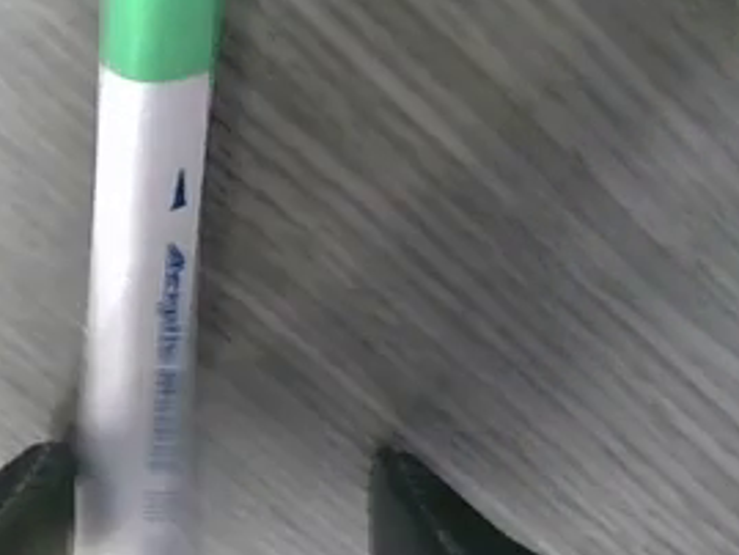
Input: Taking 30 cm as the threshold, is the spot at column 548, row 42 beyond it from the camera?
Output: Nope
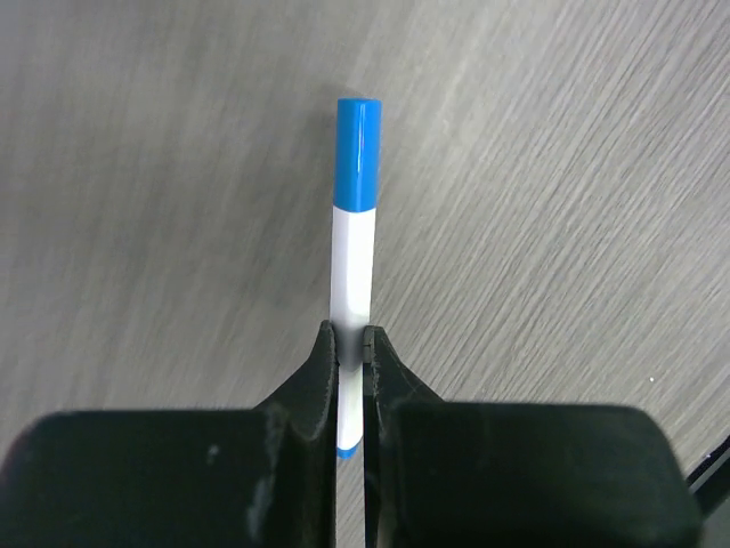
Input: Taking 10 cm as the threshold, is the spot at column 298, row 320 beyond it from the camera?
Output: Yep
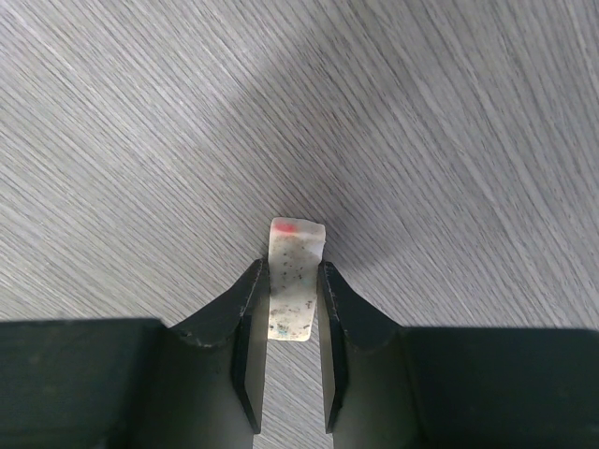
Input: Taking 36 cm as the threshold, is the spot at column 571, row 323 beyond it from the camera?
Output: Nope
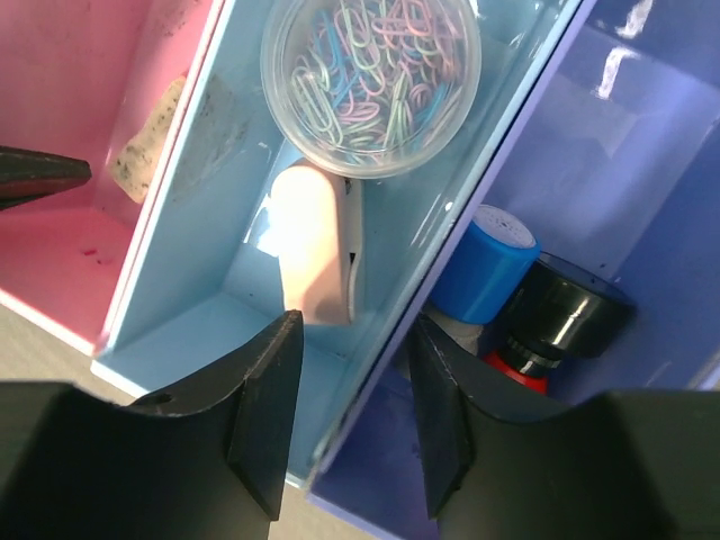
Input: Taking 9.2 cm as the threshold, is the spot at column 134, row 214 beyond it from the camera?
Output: Yep
